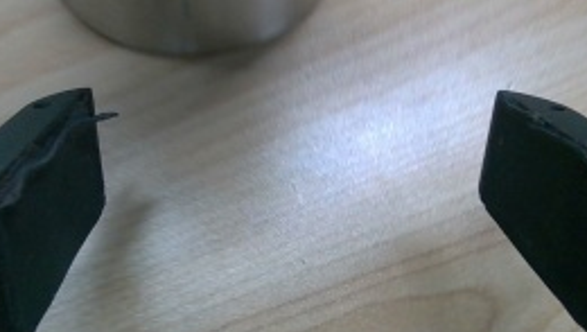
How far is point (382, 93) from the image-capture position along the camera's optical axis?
0.138 m

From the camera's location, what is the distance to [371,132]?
0.434 feet

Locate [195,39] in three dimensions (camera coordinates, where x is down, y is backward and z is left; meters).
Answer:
(-0.033, -0.126, 0.026)

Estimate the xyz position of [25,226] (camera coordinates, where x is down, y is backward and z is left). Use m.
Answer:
(0.009, -0.069, 0.038)

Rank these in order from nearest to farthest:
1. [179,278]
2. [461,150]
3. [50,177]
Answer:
[50,177], [179,278], [461,150]

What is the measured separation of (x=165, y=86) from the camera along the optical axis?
13.0 cm

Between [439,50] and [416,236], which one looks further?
[439,50]

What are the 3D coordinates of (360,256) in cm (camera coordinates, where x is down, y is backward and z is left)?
(2.1, -11.9, -1.6)

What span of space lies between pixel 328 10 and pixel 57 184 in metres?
0.099

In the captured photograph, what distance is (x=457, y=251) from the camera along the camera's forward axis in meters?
0.122

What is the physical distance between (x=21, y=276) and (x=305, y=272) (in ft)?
0.209

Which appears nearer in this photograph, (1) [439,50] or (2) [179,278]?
(2) [179,278]

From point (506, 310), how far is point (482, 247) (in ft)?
0.049

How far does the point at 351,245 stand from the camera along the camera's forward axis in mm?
120

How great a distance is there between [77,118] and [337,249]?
0.216ft

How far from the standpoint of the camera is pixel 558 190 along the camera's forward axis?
8.3cm

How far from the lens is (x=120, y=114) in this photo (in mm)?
126

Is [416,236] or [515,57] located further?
[515,57]

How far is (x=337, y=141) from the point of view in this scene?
13.0cm

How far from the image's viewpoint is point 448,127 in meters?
0.136

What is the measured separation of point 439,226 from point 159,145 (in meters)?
0.073

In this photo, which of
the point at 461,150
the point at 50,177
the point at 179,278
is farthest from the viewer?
the point at 461,150

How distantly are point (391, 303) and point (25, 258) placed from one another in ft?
0.257
